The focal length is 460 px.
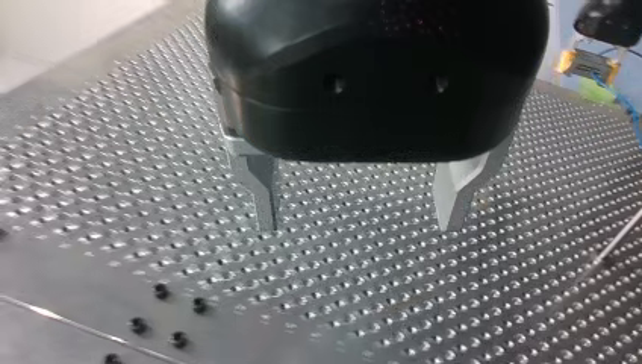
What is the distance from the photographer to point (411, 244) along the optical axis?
0.436m

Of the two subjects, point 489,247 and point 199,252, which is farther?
point 489,247

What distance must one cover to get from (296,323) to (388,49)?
291 mm

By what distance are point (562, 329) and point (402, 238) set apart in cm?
15.7

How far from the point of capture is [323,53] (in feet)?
0.267

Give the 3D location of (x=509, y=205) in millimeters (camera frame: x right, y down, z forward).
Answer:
(207, 10, 521)

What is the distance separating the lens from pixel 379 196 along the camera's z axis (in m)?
0.482

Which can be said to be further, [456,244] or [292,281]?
[456,244]

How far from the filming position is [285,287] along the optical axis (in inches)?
14.42

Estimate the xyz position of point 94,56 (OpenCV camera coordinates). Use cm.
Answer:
(-27.8, -16.8, 55.6)

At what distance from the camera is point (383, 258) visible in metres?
0.414

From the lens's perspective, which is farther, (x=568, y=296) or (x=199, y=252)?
(x=568, y=296)

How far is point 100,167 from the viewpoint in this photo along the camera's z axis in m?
0.420

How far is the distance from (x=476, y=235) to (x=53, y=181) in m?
0.395

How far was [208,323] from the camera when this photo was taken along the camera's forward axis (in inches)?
12.90

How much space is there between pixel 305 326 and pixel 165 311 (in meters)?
0.101

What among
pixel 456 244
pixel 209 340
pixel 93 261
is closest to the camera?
pixel 209 340

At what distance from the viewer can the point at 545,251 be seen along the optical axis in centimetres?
47.4

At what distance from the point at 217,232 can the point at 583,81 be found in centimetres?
80.0

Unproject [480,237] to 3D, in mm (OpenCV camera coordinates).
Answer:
(158, 42, 470)

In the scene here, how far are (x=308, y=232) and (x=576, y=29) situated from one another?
41.0cm

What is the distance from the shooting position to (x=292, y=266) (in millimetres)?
384

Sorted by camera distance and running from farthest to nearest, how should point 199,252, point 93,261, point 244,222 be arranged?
point 244,222, point 199,252, point 93,261
